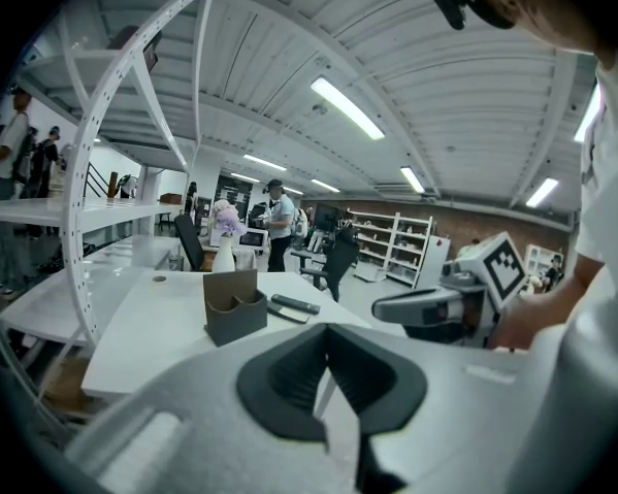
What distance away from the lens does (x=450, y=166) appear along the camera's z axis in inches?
88.20

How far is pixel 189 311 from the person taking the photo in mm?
402

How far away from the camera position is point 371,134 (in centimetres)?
181.8

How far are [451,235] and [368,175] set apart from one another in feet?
9.678

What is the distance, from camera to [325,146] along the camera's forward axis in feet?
10.446

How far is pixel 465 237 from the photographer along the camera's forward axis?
3097 millimetres

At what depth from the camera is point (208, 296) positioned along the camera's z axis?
34.1cm

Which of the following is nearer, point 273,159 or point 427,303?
point 427,303

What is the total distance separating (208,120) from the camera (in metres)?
2.532

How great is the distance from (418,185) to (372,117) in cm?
191.3

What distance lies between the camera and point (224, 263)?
2.124 feet

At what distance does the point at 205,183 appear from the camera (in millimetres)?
4354

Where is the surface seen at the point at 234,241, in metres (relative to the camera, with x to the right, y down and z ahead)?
(-0.833, -0.058, 1.671)

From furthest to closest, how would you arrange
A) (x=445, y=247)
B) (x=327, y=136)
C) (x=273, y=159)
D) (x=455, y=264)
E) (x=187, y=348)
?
(x=273, y=159)
(x=445, y=247)
(x=327, y=136)
(x=187, y=348)
(x=455, y=264)

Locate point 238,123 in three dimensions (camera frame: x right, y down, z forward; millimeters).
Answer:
(-1523, -2616, 2675)

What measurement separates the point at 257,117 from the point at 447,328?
3.428m

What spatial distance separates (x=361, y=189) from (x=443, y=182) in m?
2.654

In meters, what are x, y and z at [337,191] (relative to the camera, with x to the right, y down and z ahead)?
(1.014, -1.993, 5.309)

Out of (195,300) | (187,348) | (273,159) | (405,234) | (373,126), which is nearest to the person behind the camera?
(187,348)

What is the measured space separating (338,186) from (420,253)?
345.0cm

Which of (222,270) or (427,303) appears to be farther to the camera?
(222,270)

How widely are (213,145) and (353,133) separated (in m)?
3.661

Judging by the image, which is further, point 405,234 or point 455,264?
point 405,234
